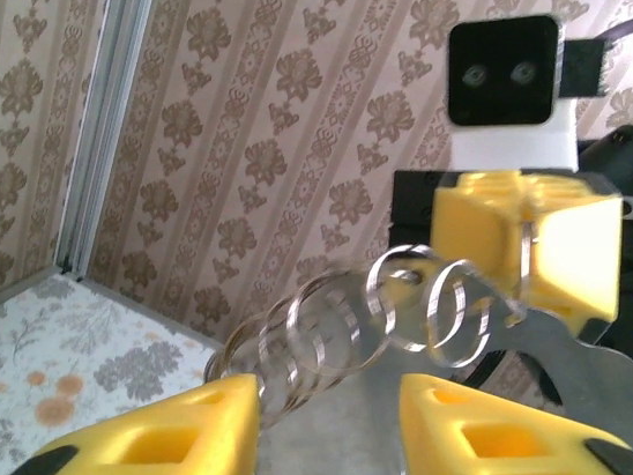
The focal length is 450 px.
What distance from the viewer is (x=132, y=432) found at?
7.0 cm

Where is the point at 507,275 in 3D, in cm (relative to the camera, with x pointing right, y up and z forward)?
(4.6, -0.9, 10.8)

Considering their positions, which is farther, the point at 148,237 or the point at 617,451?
the point at 148,237

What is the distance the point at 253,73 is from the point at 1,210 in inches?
15.30

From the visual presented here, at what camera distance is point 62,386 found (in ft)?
1.814

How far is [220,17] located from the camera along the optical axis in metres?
0.620

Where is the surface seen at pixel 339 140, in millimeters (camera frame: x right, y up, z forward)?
(33, 140, 646)

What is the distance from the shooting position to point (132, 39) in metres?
0.639

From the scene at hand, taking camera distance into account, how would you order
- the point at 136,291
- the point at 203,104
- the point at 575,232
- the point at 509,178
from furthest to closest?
1. the point at 136,291
2. the point at 203,104
3. the point at 509,178
4. the point at 575,232

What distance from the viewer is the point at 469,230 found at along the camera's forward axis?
0.122 meters

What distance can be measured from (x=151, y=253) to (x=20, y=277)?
0.648ft

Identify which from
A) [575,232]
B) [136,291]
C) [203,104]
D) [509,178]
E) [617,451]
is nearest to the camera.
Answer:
[617,451]

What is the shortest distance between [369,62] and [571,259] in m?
0.552

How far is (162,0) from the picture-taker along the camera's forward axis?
626 mm

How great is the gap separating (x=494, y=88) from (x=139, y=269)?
72.5cm

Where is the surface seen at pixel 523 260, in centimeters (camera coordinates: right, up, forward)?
(4.9, -0.5, 10.5)

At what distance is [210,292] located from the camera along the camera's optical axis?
773mm

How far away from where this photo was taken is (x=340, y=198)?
0.674 m

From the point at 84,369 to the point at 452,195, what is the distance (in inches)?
23.54

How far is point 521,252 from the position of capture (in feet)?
0.345

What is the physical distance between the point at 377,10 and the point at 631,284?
52.4cm

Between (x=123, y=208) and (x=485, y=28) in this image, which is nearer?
(x=485, y=28)
